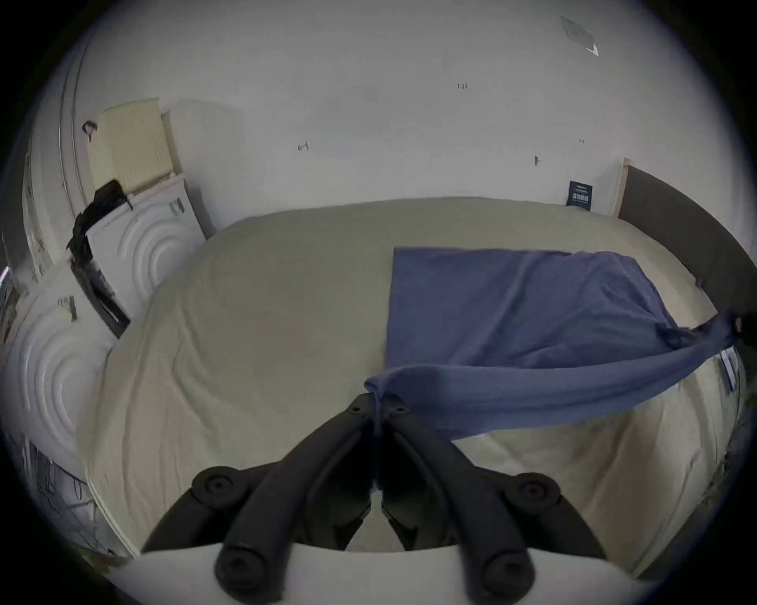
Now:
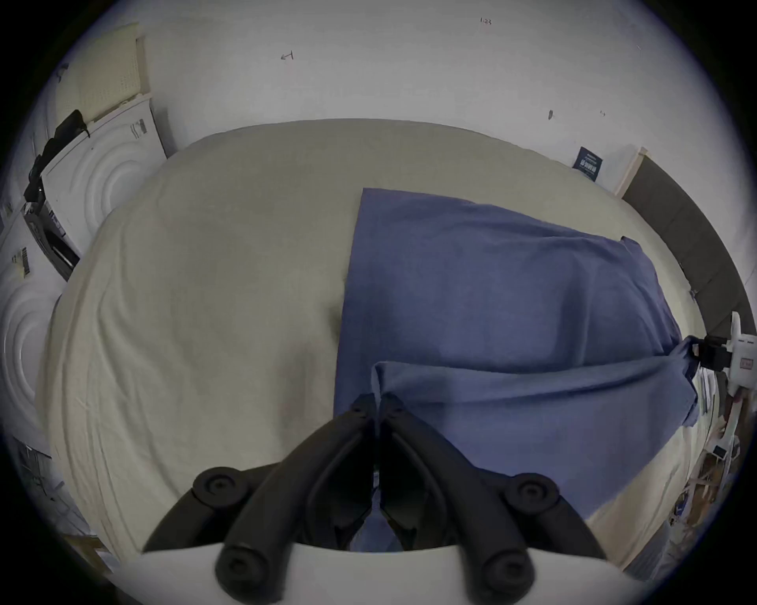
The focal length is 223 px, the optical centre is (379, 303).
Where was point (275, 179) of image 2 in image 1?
[320, 273]
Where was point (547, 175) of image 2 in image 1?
[541, 224]
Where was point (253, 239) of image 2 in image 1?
[316, 325]
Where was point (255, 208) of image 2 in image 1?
[311, 299]
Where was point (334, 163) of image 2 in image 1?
[364, 256]
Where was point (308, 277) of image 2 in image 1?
[361, 352]
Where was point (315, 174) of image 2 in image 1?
[351, 267]
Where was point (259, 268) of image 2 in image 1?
[325, 346]
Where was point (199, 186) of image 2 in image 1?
[253, 273]
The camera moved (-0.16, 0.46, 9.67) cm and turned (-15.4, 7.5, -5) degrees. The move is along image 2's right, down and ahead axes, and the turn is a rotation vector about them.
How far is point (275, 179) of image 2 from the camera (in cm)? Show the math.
Same point in image 1: (320, 273)
Lens distortion: too large to triangulate
Depth by eye ≈ 27.2 cm
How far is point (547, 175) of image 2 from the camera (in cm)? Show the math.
Same point in image 1: (541, 224)
Lens distortion: too large to triangulate
Depth by eye ≈ 41.5 cm
